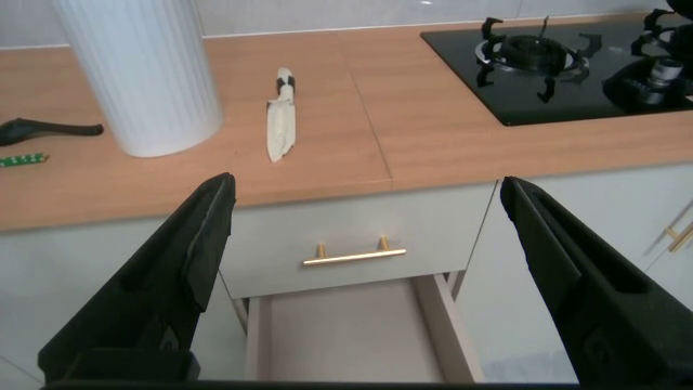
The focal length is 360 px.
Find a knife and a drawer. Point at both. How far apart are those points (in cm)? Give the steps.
Knife: at (279, 106), depth ~ 46.3 cm
Drawer: at (371, 332), depth ~ 58.9 cm
Difference in the image plane ~ 36.5 cm
Depth difference = 58.9 - 46.3 = 12.6 cm
Distance = sqrt(difference in the image plane**2 + depth difference**2) = sqrt(36.5**2 + 12.6**2) = 38.6 cm
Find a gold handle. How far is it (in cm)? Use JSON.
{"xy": [383, 252], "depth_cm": 43.2}
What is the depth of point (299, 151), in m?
0.407
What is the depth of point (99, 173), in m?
0.388
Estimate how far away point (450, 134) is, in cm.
42.4
